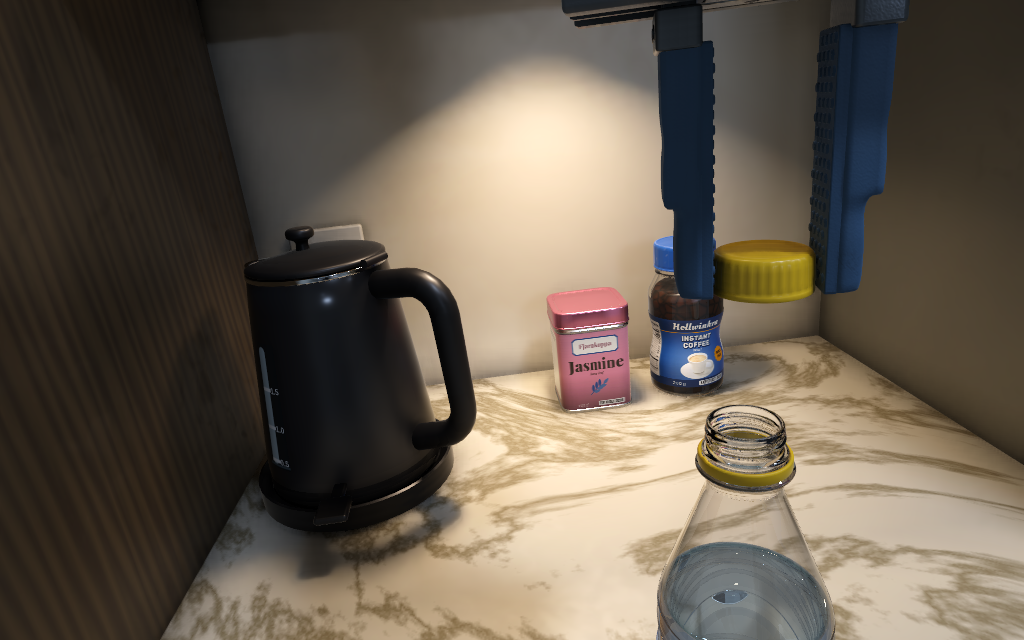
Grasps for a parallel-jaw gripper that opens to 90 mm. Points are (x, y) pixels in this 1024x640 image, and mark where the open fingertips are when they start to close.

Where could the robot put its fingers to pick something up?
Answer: [[664, 491], [830, 508]]

